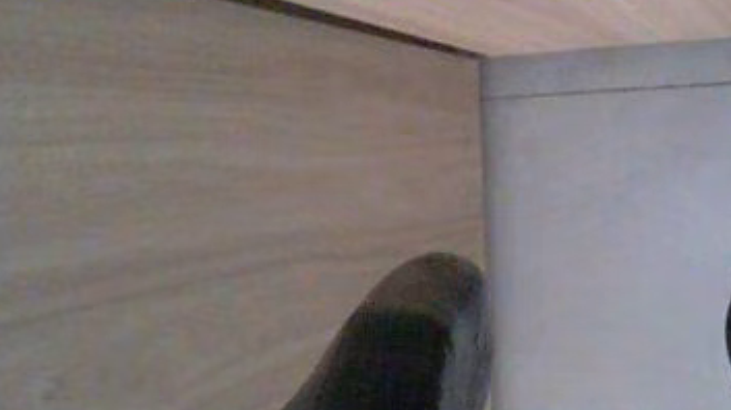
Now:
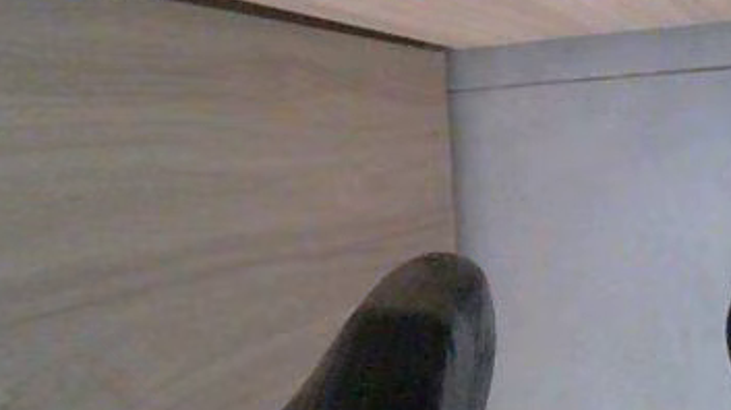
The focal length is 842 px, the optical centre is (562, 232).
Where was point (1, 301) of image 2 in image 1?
[45, 290]
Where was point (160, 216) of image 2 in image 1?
[200, 212]
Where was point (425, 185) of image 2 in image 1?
[456, 191]
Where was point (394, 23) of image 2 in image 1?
[432, 29]
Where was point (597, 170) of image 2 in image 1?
[628, 181]
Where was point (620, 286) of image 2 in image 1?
[647, 298]
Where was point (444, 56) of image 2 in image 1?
[478, 64]
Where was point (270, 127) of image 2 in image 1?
[308, 127]
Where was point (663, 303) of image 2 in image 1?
[691, 316]
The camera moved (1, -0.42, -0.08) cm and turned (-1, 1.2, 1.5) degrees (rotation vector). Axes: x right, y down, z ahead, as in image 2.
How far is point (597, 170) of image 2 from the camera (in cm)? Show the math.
In image 1: (628, 181)
Lens distortion: small
Corrected for the turn = (628, 181) rotated by (1, -1.2, -1.5) degrees = (609, 165)
Parallax in x = 609 - 597 = 12 px
Pixels from centre = 609 - 562 = 47 px
Depth = (focal length * move right - pixels from centre * move ahead) / parallax = (842 * 1 - 47 * (-0.08)) / 12 = (842 - (-3.76)) / 12 = 845.76 / 12 = 70.5 cm
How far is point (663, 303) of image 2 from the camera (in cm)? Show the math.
In image 1: (691, 316)
Lens distortion: small
Corrected for the turn = (691, 316) rotated by (1, -1.2, -1.5) degrees = (675, 298)
Parallax in x = 675 - 663 = 12 px
Pixels from centre = 675 - 562 = 113 px
Depth = (focal length * move right - pixels from centre * move ahead) / parallax = (842 * 1 - 113 * (-0.08)) / 12 = (842 - (-9.04)) / 12 = 851.04 / 12 = 70.9 cm
